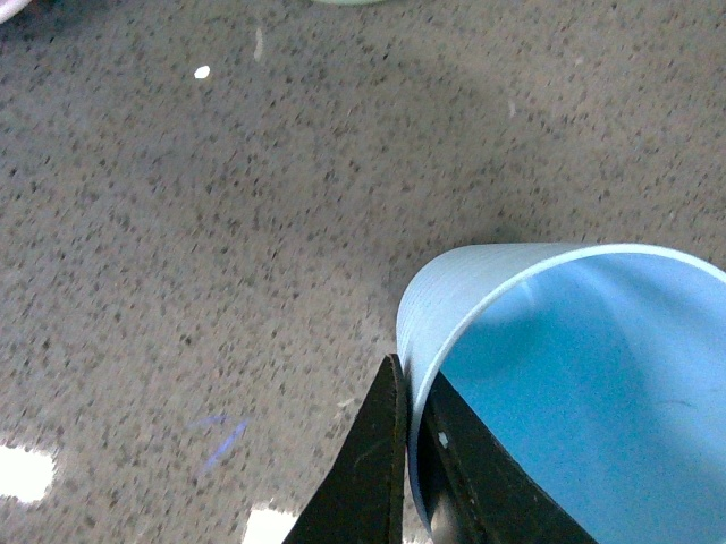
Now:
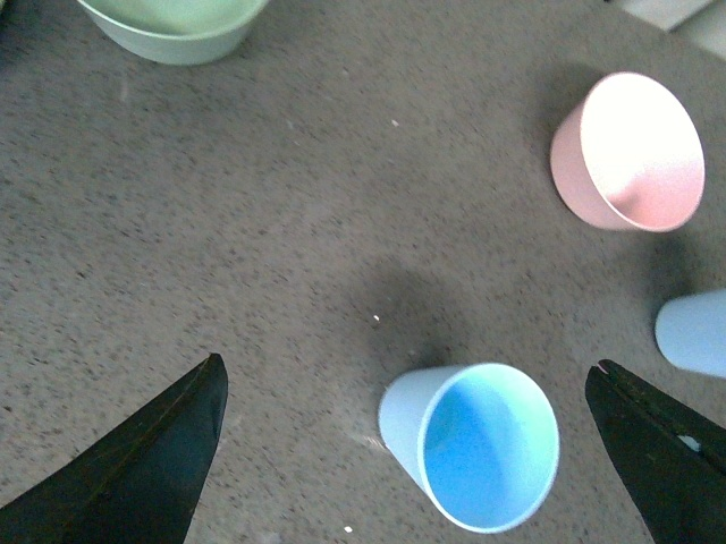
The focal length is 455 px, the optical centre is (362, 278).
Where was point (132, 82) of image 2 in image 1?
[271, 33]
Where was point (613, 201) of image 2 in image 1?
out of view
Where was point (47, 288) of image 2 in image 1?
[140, 359]
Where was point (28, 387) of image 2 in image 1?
[113, 498]
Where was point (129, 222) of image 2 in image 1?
[256, 264]
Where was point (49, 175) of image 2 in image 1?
[148, 186]
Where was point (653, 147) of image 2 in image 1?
out of view
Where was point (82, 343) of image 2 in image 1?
[184, 443]
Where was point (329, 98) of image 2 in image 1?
[576, 59]
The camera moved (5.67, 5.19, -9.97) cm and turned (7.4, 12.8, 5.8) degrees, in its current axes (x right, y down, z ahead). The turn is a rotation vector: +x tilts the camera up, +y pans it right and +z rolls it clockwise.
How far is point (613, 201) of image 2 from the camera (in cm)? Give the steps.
Match in image 1: out of view, so can't triangulate
Depth ≈ 35.8 cm
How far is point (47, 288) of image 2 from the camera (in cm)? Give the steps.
Match in image 1: (140, 359)
Lens distortion: small
Corrected for the turn = (140, 359) rotated by (-7.4, -12.8, -5.8) degrees = (-1, 472)
Disparity in y = 472 − 288 = 184 px
Pixels from centre = 472 − 278 = 194 px
Depth = (focal length × move down − pixels from centre × move ahead) ÷ disparity = (455 × 5.19 − 194 × (-9.97)) ÷ 184 = (2361.45 − (-1934.18)) ÷ 184 = 4295.63 ÷ 184 = 23.3 cm
